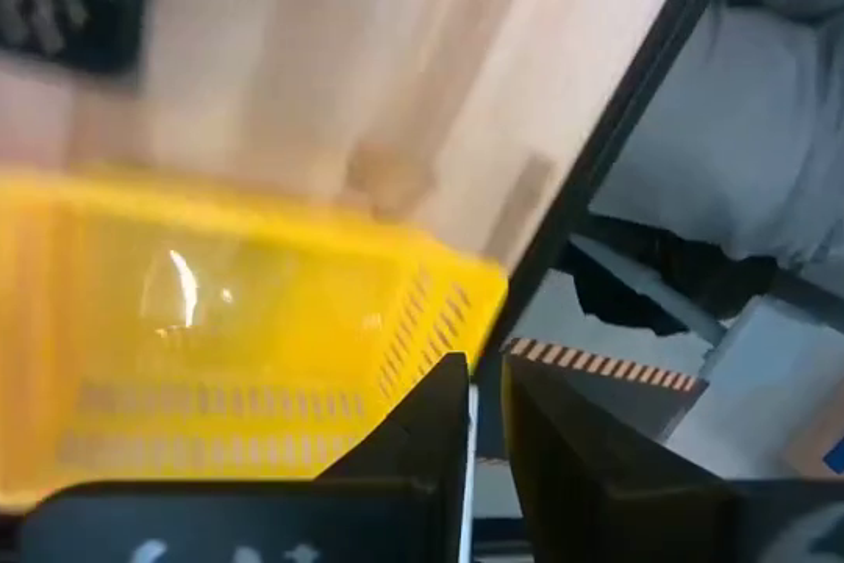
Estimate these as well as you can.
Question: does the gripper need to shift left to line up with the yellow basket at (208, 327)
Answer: Yep.

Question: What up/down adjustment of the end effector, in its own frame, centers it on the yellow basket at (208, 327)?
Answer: 0.043 meters down.

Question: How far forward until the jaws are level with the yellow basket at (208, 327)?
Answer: 0.118 meters.

